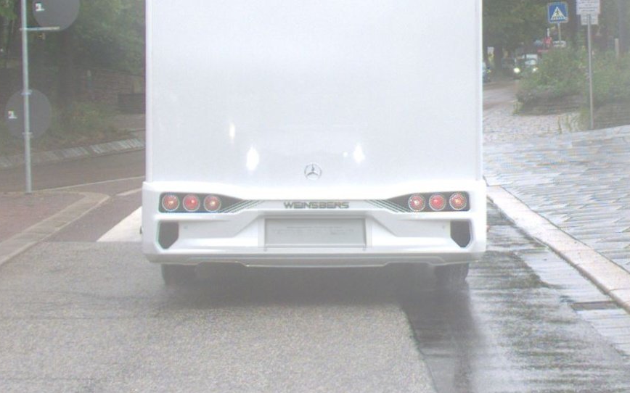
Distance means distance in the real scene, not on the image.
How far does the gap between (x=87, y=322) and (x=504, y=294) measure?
9.17ft

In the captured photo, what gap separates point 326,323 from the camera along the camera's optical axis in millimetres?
15739

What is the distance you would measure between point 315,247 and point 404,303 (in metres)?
0.97

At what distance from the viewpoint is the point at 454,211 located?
15503 millimetres

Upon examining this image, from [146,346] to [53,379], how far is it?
10.0 ft

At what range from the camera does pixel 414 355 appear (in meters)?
13.6

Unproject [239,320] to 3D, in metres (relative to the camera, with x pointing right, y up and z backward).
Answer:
(-0.47, -0.77, -15.65)

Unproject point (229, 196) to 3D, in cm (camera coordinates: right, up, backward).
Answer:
(-54, 0, -1583)

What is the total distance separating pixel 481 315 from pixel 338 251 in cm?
100

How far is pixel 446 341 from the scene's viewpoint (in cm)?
1598

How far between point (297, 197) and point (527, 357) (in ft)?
5.87

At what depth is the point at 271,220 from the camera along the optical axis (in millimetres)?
15863

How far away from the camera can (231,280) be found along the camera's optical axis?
15832 mm

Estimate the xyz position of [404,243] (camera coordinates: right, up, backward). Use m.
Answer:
(0.57, -0.29, -15.88)

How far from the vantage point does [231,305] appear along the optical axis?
16.0 meters

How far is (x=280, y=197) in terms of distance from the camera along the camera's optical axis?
1591cm

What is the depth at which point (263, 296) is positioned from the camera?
15.9 meters
